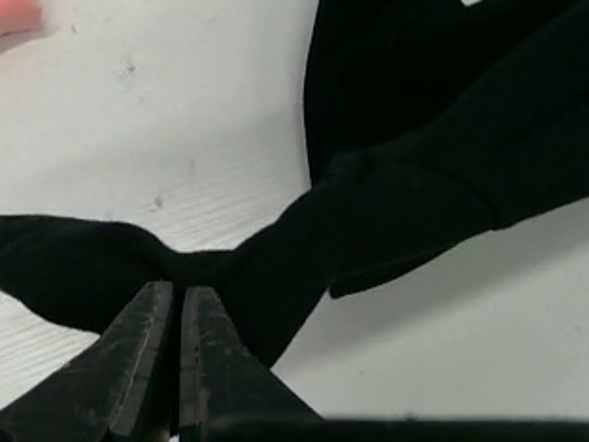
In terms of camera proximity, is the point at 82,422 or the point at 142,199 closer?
the point at 82,422

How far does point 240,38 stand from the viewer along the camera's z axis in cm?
45.3

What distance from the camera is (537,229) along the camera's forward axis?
17.97 inches

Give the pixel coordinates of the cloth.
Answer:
(499, 148)

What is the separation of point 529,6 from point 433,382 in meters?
0.235

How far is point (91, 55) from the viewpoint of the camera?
43.8 cm

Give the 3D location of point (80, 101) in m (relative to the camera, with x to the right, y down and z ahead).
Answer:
(-0.129, -0.072, 0.432)

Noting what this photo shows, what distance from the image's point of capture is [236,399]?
0.287ft

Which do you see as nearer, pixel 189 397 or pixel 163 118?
pixel 189 397

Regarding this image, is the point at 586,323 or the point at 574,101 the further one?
the point at 586,323

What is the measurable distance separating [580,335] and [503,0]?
0.206m

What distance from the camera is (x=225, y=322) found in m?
0.119

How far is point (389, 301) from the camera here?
43.6cm

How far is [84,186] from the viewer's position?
1.389 feet

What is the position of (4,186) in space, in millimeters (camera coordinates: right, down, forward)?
(-170, -20, 417)

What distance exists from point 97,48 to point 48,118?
0.173 feet

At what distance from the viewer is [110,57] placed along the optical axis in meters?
0.439
